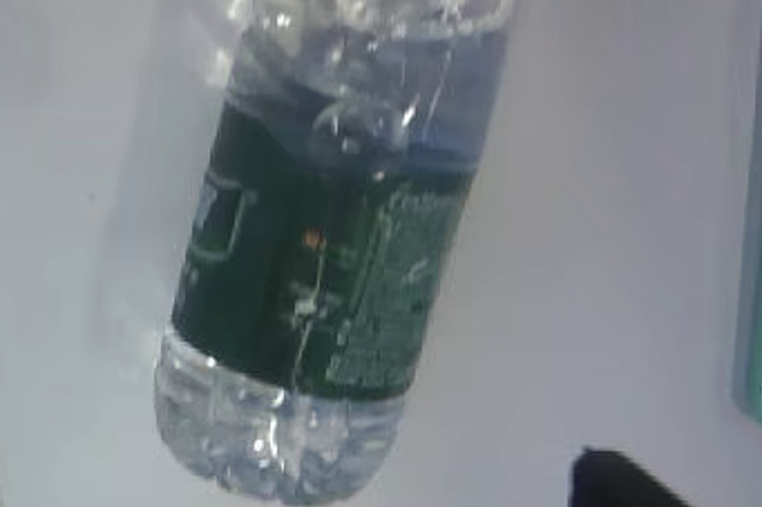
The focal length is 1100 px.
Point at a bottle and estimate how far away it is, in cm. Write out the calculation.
Position in the image: (345, 150)
Endpoints: (229, 79), (483, 142)
Apparent size = √((483 - 229)² + (142 - 79)²) = 262 px
True size ≈ 5.8 cm
Depth = focal length × true size / apparent size = 1100 × 5.8 / 262 = 24.4 cm
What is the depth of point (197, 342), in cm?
24.9
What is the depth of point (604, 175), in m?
0.281
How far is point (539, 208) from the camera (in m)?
0.285
